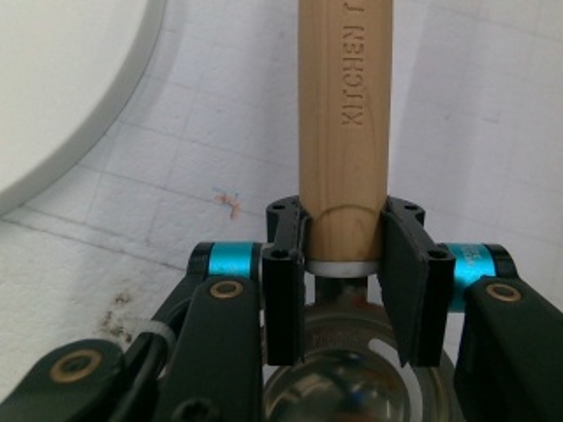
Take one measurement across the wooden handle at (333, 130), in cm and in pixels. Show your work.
Actual size ≈ 2.1 cm
Edge pixels: (299, 130), (387, 130)
Apparent size = 387 - 299 = 88 px
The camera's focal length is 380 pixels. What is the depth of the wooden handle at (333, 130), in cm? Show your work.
Distance from the camera = focal length × actual size / apparent size = 380 × 2.1 / 88 = 9.1 cm
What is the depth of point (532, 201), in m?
0.14
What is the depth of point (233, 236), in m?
0.14
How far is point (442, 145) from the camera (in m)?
0.14
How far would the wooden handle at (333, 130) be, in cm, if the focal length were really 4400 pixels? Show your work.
Distance from the camera = focal length × actual size / apparent size = 4400 × 2.1 / 88 = 105.0 cm
